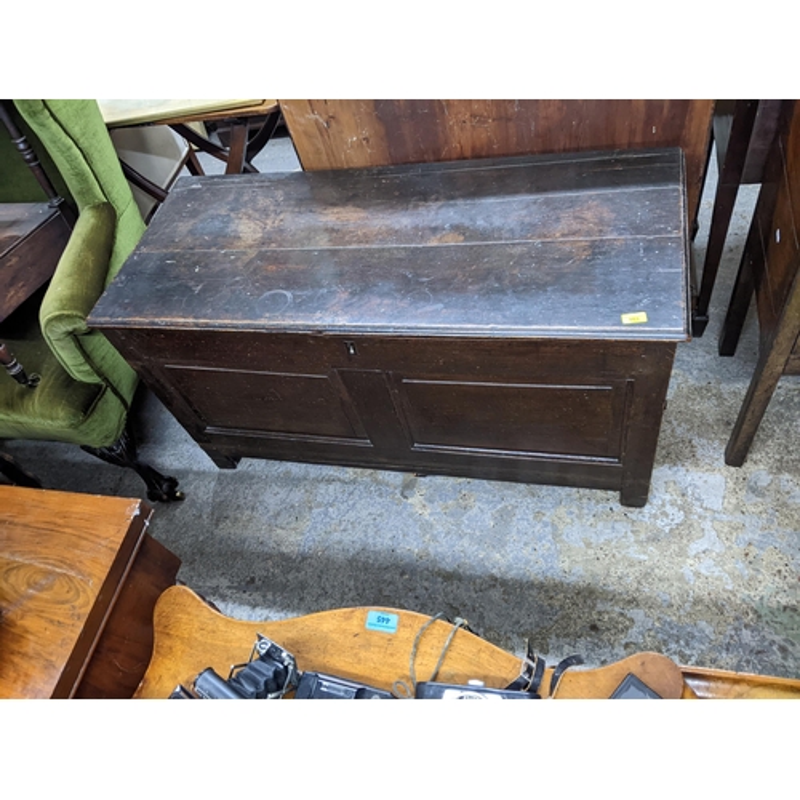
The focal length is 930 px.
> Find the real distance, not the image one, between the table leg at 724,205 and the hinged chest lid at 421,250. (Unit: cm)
76.7 centimetres
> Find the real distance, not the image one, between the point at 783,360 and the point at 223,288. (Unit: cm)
116.0 centimetres
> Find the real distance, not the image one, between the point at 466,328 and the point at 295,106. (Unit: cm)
70.8 centimetres
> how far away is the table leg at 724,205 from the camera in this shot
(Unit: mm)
2150 millimetres
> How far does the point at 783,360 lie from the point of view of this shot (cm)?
189.9 centimetres
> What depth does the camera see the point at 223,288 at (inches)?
76.1 inches
